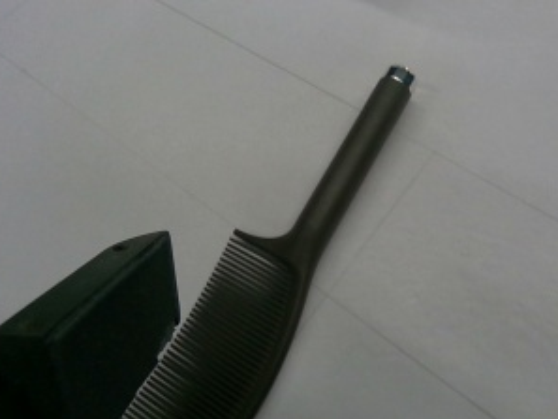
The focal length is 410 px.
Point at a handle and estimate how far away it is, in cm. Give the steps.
Pixel: (310, 232)
Endpoints: (295, 261), (404, 68)
Span in the image = sqrt((404 - 295)**2 + (261 - 68)**2) = 222 px
Physical span ~ 11.3 cm
Distance from the camera = focal length * physical span / span in the image = 410 * 11.3 / 222 = 20.9 cm
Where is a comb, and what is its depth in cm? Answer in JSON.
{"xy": [200, 397], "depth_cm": 18.0}
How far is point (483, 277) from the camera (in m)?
0.188
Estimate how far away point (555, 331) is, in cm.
17.7
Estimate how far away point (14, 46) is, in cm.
27.2
